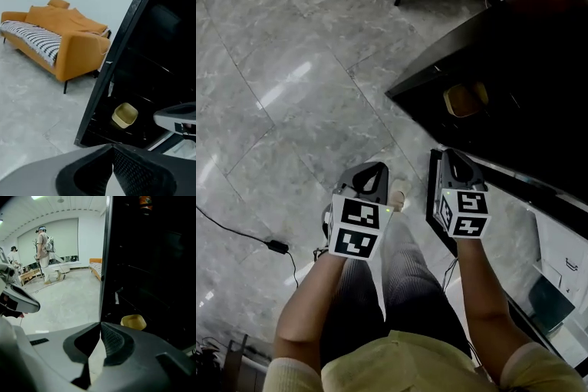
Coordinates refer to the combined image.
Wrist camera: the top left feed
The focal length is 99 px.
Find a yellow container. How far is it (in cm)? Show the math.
Position in the image: (124, 116)
Opposite edges: (116, 108), (133, 122)
Span in pixels = sqrt((133 - 116)^2 + (122 - 108)^2) = 22 px
Physical span ≈ 12.0 cm
Distance = focal length * physical span / span in pixels = 99 * 12.0 / 22 = 54.0 cm
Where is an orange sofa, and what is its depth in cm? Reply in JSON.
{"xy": [75, 53], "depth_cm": 67.2}
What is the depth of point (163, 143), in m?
0.36
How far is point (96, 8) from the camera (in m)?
0.93
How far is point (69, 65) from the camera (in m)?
0.70
